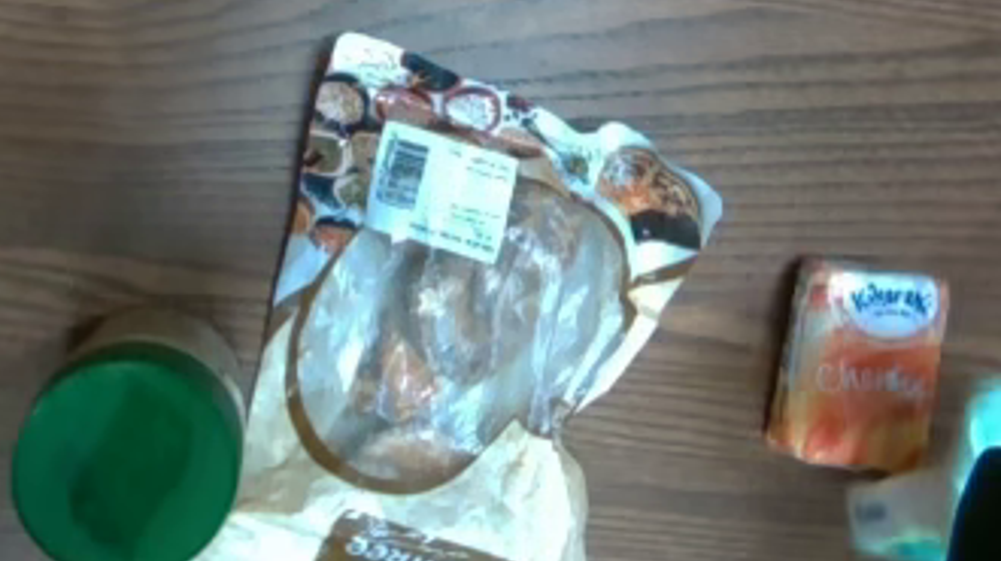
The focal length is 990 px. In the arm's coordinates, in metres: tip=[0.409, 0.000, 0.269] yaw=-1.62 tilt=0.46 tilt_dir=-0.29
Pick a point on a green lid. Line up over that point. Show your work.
Green lid: pixel (131, 432)
Where the gripper would land: (270, 245)
Gap right in the picture: about -0.042 m
Gap up in the picture: about -0.046 m
Picture right, in the arm's axes = (cos(yaw), sin(yaw)) = (cos(-1.62), sin(-1.62)) = (-0.049, -0.999)
Picture up, in the arm's axes = (-sin(yaw), cos(yaw)) = (0.999, -0.049)
Move = gap right * picture right + gap up * picture up = -0.042 * (-0.049, -0.999) + (-0.046) * (0.999, -0.049) = (-0.044, 0.044) m
New position = tip + move = (0.409, 0.000) + (-0.044, 0.044) = (0.365, 0.044) m
Distance to move = sqrt((-0.044)^2 + 0.044^2) = 0.062 m
Already lined up (within 0.02 m)? 0.062 >= 0.02, so no
